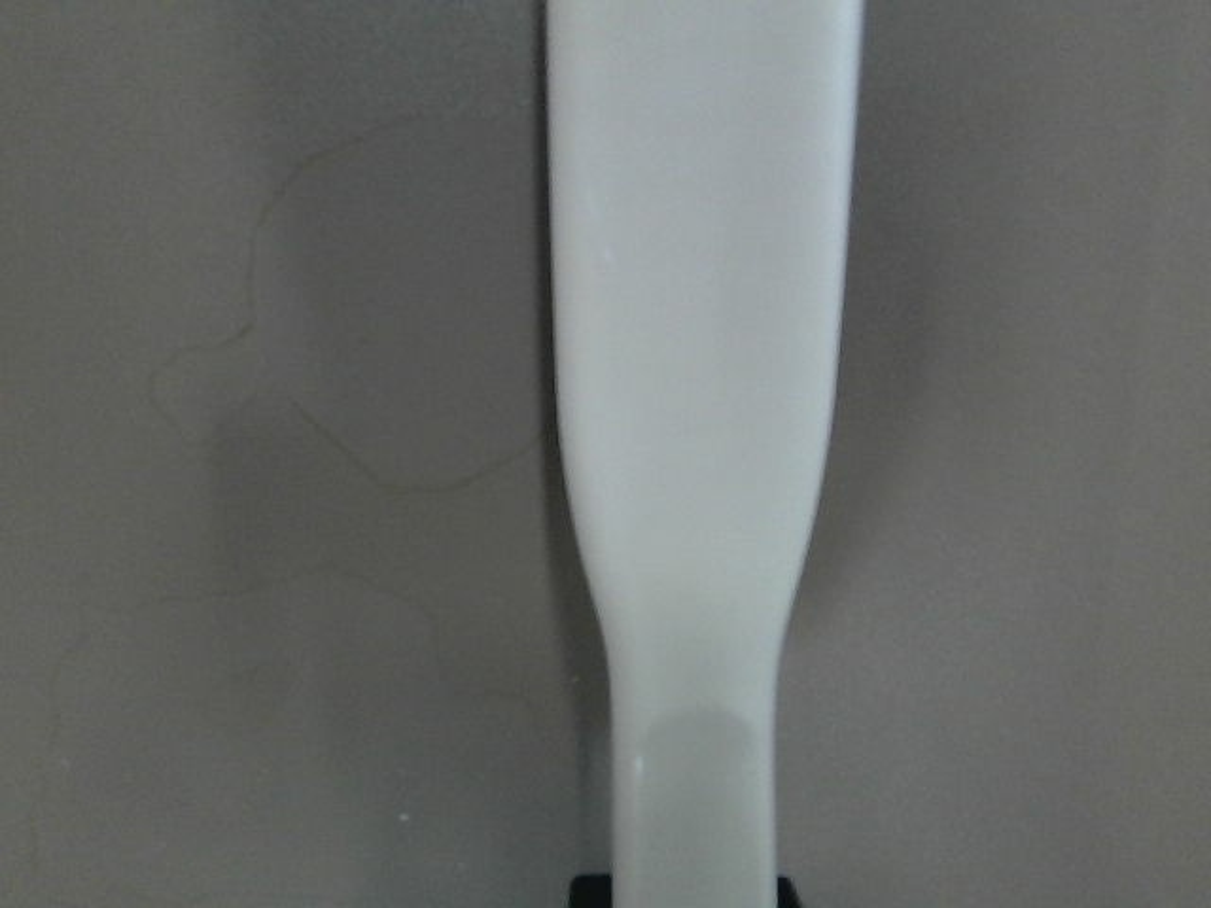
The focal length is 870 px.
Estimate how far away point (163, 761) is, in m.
0.18
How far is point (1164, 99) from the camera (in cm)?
16.7
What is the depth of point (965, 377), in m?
0.18
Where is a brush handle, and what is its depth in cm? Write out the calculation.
Location: (704, 112)
Opposite edges: (564, 454), (824, 454)
Size in pixels = 824 - 564 = 260 px
Actual size ≈ 4.5 cm
Depth = focal length · actual size / size in pixels = 870 · 4.5 / 260 = 15.1 cm
